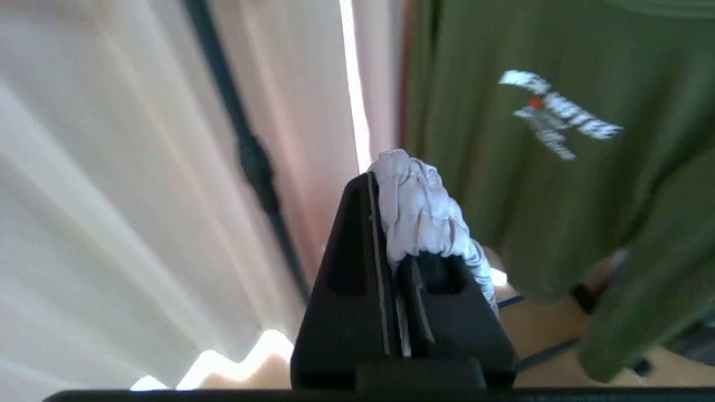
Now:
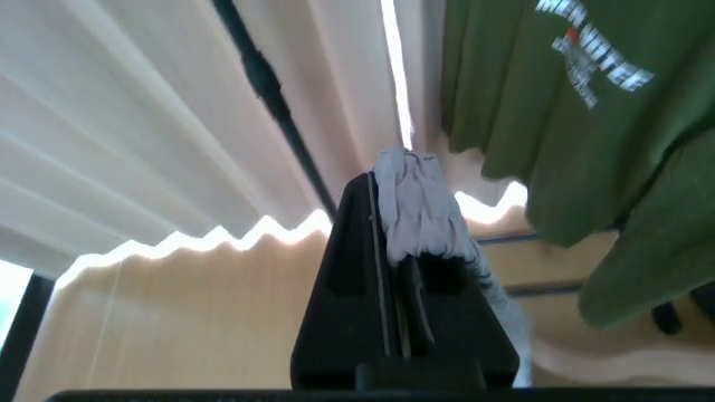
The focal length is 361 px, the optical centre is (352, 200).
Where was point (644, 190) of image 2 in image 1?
[633, 226]
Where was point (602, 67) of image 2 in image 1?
[573, 122]
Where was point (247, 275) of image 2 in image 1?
out of view
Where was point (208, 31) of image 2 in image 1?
[157, 132]
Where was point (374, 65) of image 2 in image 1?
[338, 153]
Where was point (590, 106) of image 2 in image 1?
[566, 160]
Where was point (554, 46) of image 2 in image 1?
[517, 113]
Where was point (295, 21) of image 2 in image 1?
[255, 116]
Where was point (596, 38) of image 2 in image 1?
[563, 101]
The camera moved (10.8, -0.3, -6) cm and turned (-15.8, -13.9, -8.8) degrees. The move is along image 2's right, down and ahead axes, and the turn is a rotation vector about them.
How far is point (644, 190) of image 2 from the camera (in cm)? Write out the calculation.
In image 1: (633, 226)
Lens distortion: too large to triangulate
Estimated depth ≈ 39.9 cm
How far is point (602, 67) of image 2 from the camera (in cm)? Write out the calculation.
In image 1: (573, 122)
Lens distortion: small
With the camera's turn undone = (573, 122) rotated by (15.8, 13.9, 8.8) degrees = (776, 32)
Parallax in x = 776 − 602 = 174 px
Pixels from centre = 776 − 352 = 424 px
Depth = (focal length × move right − pixels from centre × move ahead) ÷ parallax = (361 × 10.8 − 424 × (-6)) ÷ 174 = (3898.8 − (-2544)) ÷ 174 = 6442.8 ÷ 174 = 37.0 cm
